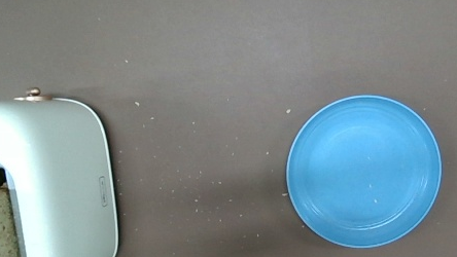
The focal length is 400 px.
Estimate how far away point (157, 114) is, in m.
0.519
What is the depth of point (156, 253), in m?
0.551
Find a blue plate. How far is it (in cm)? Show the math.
Pixel: (362, 166)
Edges: (287, 171), (441, 171)
Size in pixels = 441 - 287 = 154 px
Real size ≈ 19.8 cm
Distance = focal length · real size / size in pixels = 400 · 19.8 / 154 = 51.4 cm
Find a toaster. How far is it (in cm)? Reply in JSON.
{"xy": [36, 143], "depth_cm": 37.2}
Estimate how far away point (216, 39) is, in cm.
50.5
